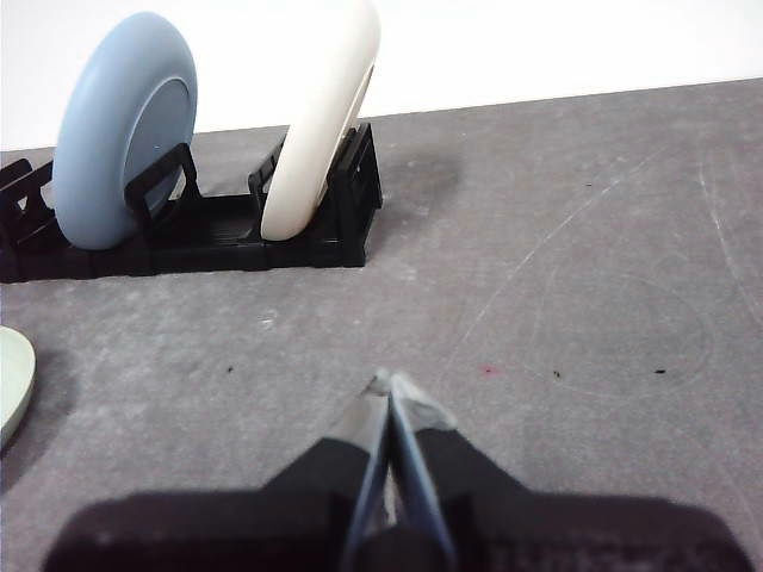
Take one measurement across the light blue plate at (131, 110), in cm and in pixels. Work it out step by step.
Real span: about 18.2 cm
Opposite edges: (69, 241), (175, 28)
Span in the image = sqrt((175 - 69)^2 + (241 - 28)^2) = 238 px
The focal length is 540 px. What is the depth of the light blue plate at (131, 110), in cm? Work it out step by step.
Depth = focal length * real span / span in the image = 540 * 18.2 / 238 = 41.3 cm
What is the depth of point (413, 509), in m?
0.095
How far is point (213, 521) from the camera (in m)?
0.054
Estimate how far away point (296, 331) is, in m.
0.359
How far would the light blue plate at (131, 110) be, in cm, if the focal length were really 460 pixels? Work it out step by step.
Depth = focal length * real span / span in the image = 460 * 18.2 / 238 = 35.2 cm
